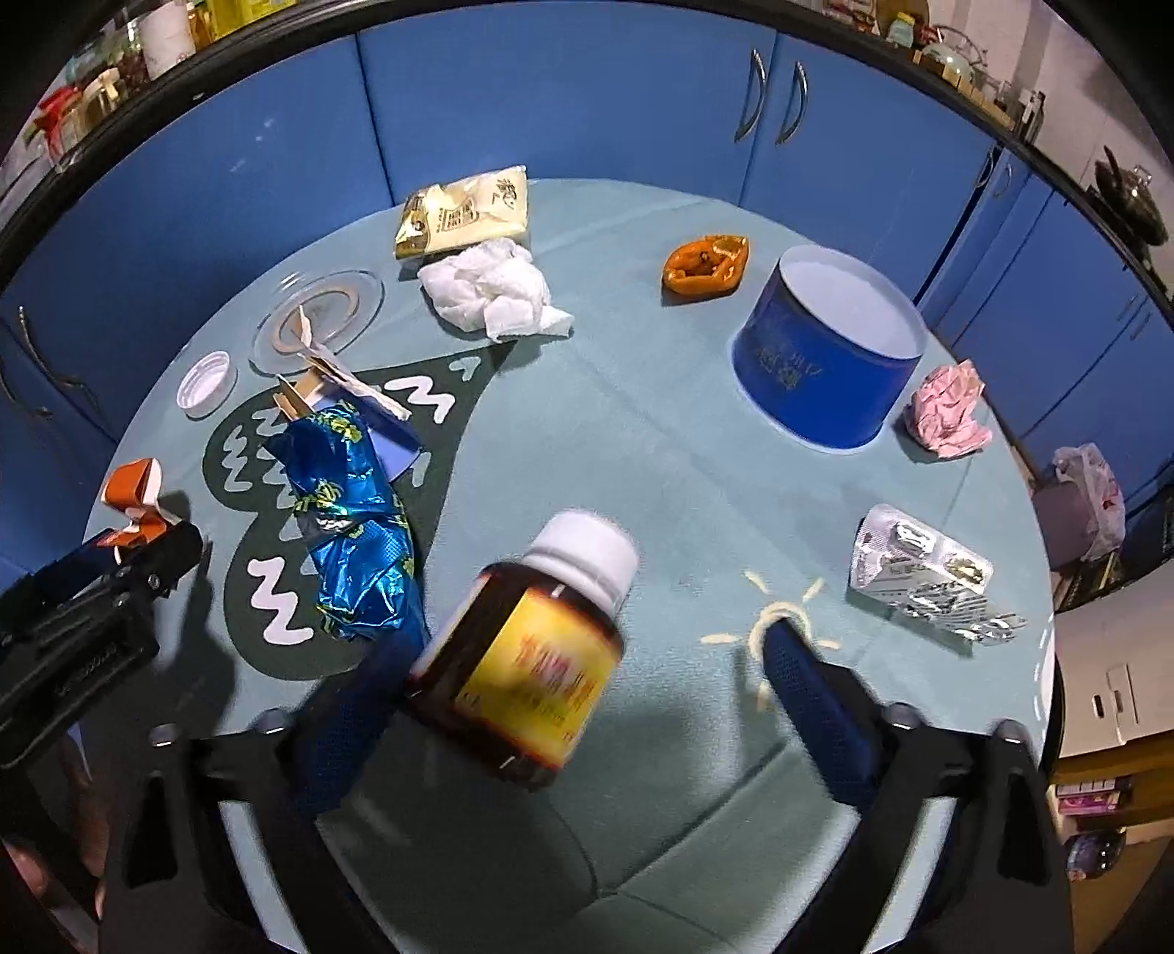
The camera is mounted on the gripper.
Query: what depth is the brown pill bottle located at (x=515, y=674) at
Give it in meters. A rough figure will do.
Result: 0.09 m
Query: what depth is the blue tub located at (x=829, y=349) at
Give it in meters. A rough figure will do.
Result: 0.14 m
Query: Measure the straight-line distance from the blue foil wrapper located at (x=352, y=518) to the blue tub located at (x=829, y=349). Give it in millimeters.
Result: 166 mm
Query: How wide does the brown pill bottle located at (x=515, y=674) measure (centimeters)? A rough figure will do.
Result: 4 cm
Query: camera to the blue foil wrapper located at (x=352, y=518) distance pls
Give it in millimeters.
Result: 121 mm
